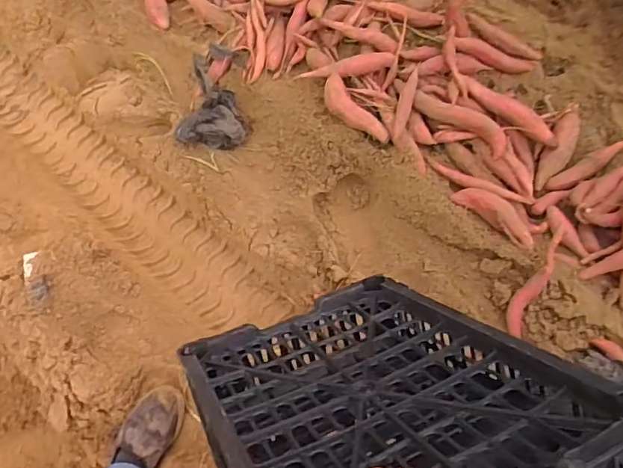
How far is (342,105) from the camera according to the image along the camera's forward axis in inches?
50.66

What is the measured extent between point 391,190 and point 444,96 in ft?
0.91

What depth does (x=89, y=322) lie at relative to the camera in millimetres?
1167

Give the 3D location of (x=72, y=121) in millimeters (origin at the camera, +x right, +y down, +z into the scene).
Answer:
(-651, -307, 1433)

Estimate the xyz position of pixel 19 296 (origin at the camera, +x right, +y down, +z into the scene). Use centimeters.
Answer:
(-63.6, 13.6, 114.5)

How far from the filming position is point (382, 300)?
815 mm

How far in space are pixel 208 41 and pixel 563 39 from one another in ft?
3.55

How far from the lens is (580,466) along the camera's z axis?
1.298 ft

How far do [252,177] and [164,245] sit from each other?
28.1 centimetres

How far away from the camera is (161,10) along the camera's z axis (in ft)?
4.90

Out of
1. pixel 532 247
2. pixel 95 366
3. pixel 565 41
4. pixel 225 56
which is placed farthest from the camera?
pixel 565 41

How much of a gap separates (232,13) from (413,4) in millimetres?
510

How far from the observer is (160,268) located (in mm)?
1301

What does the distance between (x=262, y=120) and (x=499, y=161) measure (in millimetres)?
606

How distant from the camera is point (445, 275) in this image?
1.23 m

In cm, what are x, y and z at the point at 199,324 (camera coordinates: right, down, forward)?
(-25.5, 20.7, 119.8)

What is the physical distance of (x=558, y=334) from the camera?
1.16 meters

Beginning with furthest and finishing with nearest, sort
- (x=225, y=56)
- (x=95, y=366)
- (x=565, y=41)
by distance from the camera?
(x=565, y=41) → (x=225, y=56) → (x=95, y=366)

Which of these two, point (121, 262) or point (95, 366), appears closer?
point (95, 366)

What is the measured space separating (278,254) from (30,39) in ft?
3.40

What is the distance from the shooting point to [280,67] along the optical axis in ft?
4.58

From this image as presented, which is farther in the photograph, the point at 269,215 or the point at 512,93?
the point at 512,93

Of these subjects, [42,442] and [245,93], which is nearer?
[42,442]
